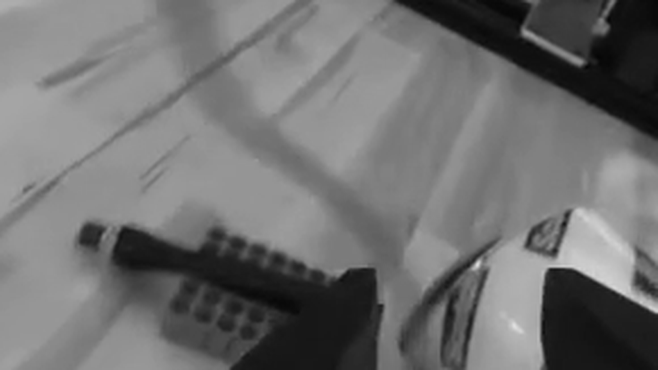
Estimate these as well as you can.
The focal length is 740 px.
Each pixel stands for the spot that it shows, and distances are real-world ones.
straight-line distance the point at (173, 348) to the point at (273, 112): 153 mm
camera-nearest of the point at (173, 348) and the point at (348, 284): the point at (348, 284)
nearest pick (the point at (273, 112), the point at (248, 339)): the point at (248, 339)
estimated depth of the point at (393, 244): 324 mm
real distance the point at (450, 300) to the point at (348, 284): 123 mm
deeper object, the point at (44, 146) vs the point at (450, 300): the point at (44, 146)
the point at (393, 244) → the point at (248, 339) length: 103 mm
